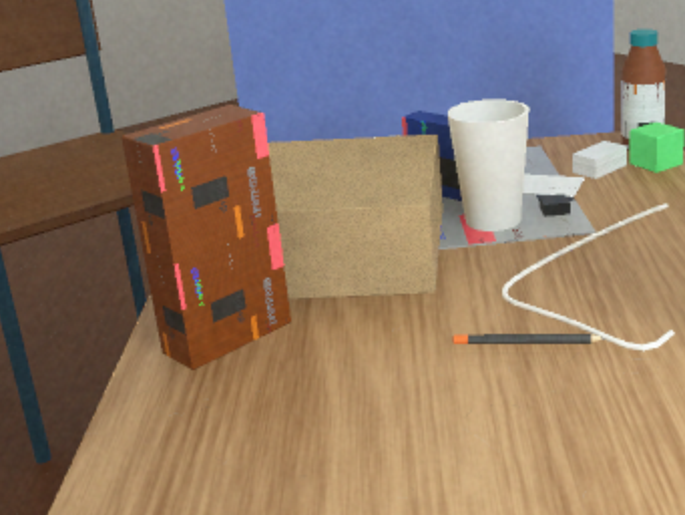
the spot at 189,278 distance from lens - 741 mm.
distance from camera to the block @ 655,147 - 1025 mm.
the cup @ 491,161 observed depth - 901 mm.
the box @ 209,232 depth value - 742 mm.
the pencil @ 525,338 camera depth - 741 mm.
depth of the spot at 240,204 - 753 mm.
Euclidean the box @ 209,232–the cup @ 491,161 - 286 mm.
